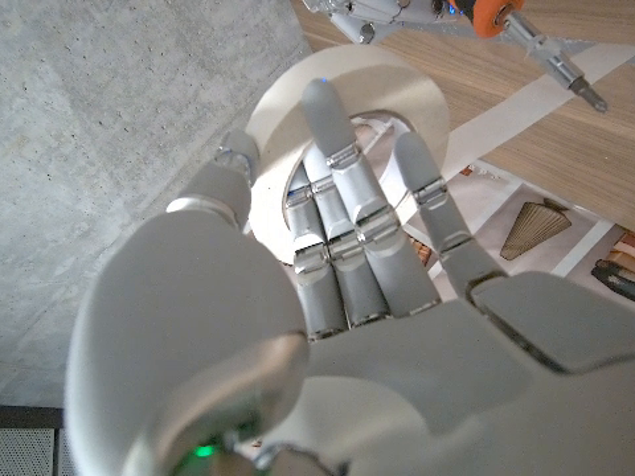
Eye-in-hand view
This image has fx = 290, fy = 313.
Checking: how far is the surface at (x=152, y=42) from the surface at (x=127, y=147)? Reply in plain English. Just about 25.5 centimeters.
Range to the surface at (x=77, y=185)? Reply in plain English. Maybe 78.3 centimeters.
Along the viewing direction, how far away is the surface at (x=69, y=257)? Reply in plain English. That's 86.2 centimeters.
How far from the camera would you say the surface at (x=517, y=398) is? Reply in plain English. 5.0 centimeters from the camera.
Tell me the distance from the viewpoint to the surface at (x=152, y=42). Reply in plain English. It's about 72.3 centimeters away.
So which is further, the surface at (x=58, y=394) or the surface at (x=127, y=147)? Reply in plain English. My answer is the surface at (x=58, y=394).
